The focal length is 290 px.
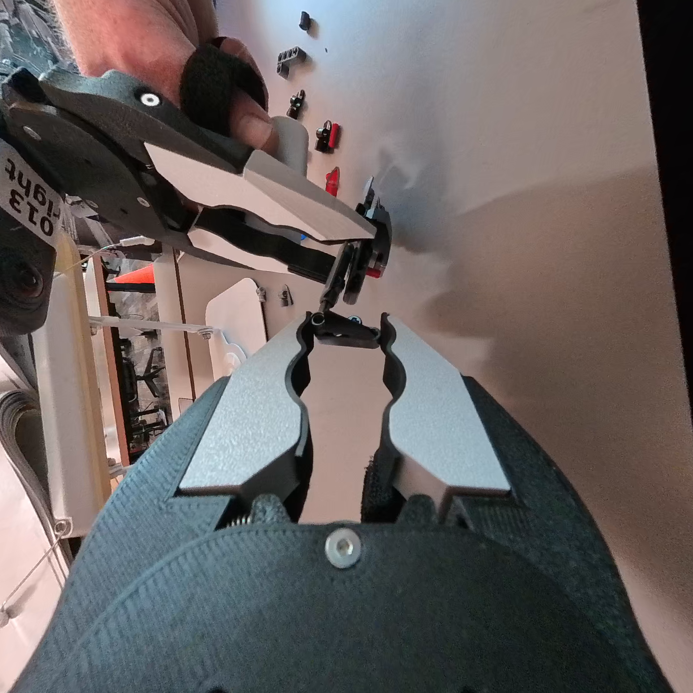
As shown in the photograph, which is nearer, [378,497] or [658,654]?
[658,654]

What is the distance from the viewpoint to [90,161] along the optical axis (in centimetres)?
12.9

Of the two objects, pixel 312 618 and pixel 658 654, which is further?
pixel 658 654

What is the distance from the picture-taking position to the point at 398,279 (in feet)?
0.655

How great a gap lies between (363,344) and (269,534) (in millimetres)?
91

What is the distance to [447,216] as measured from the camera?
0.172 metres

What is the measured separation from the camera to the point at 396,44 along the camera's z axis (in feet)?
0.604

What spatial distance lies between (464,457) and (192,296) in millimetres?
519

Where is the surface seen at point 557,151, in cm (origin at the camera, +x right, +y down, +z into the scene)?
(9.7, -8.9, 13.3)

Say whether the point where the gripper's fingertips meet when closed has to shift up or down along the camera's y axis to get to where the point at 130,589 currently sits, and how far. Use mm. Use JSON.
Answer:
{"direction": "down", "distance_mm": 53}

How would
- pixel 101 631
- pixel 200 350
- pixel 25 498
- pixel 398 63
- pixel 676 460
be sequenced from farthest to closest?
pixel 200 350 → pixel 25 498 → pixel 398 63 → pixel 676 460 → pixel 101 631

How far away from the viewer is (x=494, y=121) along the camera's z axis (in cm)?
15.0

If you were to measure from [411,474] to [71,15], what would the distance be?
214 millimetres

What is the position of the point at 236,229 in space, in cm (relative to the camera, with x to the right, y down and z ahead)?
(-6.3, -6.7, 16.6)

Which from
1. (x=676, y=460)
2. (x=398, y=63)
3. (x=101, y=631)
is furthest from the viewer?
(x=398, y=63)

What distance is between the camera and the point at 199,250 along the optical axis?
0.599ft

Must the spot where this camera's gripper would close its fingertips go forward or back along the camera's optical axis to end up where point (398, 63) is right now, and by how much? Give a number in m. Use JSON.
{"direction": "forward", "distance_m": 0.033}

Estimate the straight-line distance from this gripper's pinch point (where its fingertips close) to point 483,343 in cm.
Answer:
7.9

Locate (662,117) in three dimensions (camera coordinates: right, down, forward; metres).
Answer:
(0.120, -0.087, 0.110)

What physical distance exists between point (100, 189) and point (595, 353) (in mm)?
249

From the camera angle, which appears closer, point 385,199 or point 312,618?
point 312,618

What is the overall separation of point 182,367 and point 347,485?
1.469 feet

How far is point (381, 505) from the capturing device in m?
0.221

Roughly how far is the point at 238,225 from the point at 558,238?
6.51 inches

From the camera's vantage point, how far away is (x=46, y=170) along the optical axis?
14.3cm

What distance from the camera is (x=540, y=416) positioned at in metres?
0.148

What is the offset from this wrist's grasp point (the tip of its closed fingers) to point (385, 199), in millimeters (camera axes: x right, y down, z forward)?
(27, -87, 50)
